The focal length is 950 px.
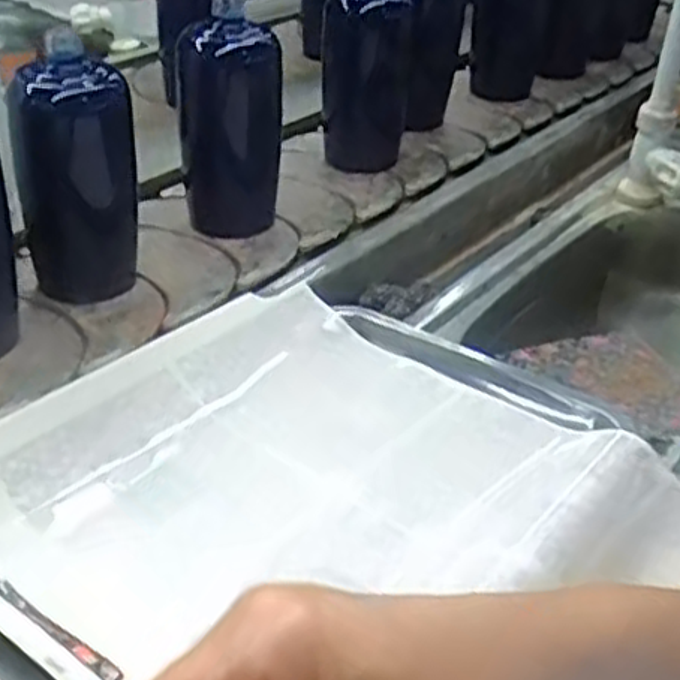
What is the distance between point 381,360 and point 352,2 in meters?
0.40

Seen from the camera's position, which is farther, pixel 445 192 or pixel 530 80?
pixel 530 80

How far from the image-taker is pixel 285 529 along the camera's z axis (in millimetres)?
533

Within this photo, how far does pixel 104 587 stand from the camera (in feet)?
1.59

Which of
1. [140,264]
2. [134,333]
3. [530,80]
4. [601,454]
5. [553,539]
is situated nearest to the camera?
[553,539]

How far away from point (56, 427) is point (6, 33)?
111.1cm

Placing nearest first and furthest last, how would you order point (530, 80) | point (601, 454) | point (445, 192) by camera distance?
1. point (601, 454)
2. point (445, 192)
3. point (530, 80)

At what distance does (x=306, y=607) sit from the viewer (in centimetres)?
22.0

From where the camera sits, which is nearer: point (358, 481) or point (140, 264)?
point (358, 481)

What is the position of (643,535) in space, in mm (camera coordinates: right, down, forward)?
(166, 107, 519)

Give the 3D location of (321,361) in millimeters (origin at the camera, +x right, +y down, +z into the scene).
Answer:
(-13, 15, 658)

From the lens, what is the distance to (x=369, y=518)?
543 millimetres

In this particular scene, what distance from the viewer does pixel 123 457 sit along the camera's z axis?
1.861 feet

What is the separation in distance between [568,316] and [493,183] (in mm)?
148

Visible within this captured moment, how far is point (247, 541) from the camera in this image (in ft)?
1.72

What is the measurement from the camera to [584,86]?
119.4 cm

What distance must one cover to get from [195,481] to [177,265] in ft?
0.83

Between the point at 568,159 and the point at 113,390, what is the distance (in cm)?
63.9

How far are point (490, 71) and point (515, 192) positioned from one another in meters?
0.30

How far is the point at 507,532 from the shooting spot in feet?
1.66

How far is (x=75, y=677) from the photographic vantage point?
42.3 centimetres

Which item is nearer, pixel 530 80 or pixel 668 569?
pixel 668 569

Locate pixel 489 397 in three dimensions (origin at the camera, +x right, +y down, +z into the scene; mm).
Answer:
(98, 38, 622)
